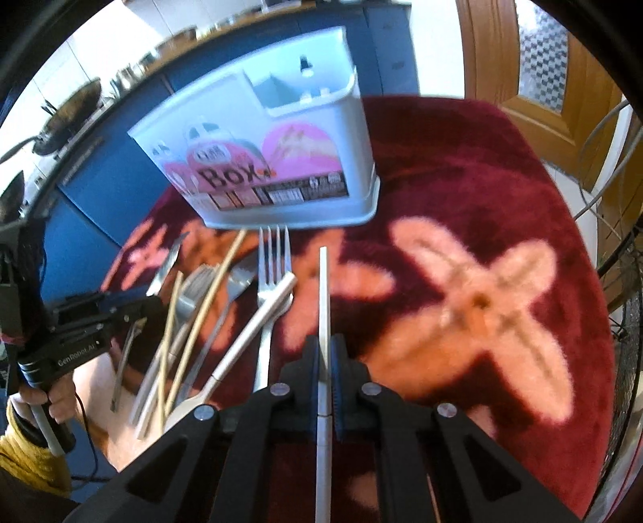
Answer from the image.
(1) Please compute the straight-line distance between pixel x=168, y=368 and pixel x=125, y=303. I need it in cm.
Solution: 6.5 centimeters or so.
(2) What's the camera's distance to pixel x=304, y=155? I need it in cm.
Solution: Somewhere near 14.5 centimeters.
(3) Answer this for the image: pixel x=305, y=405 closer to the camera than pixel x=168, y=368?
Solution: Yes
